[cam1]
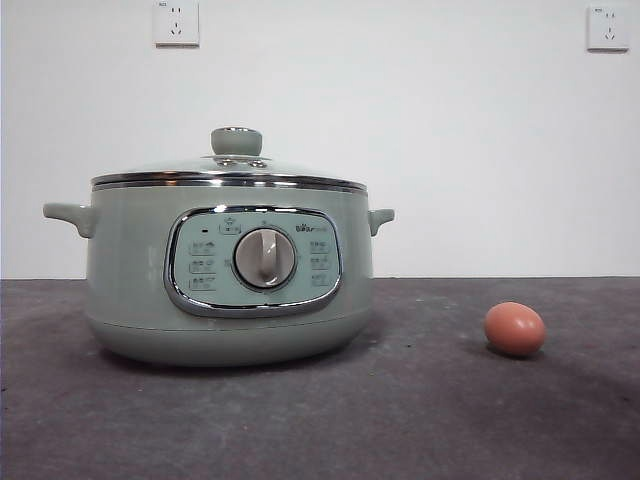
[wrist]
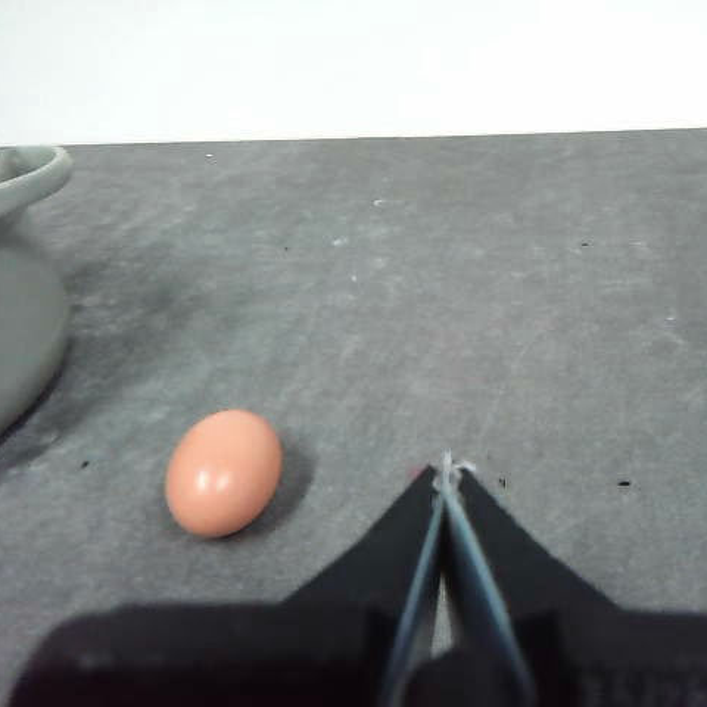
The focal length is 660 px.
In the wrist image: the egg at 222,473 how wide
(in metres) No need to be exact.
0.05 m
